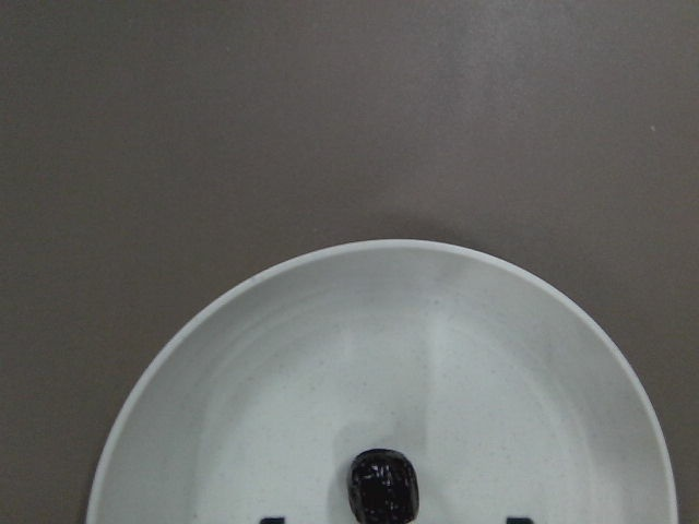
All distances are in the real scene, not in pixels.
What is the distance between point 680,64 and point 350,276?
172 millimetres

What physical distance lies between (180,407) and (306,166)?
0.10 m

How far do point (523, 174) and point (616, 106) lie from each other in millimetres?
51

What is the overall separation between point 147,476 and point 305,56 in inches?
6.50

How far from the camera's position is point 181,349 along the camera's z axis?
0.17 metres

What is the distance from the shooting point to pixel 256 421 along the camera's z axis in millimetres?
185

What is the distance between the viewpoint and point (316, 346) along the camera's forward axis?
0.618ft

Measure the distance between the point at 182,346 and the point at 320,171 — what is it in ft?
0.27

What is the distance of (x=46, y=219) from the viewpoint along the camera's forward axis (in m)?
0.19

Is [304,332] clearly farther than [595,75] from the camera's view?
No

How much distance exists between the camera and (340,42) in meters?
0.20

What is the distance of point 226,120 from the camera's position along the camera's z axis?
19.6 cm

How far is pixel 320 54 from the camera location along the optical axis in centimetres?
20.1

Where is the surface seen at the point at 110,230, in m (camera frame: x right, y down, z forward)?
(-0.090, -0.011, 0.189)

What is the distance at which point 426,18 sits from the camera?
206 millimetres

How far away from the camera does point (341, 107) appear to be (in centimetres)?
20.1

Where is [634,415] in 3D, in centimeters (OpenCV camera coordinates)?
(10.1, 5.5, 17.9)

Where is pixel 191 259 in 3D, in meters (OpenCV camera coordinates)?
(-0.060, 0.000, 0.192)

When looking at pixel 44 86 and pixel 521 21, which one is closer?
pixel 44 86

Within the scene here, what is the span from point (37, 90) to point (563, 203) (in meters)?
0.21

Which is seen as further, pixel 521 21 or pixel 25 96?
pixel 521 21
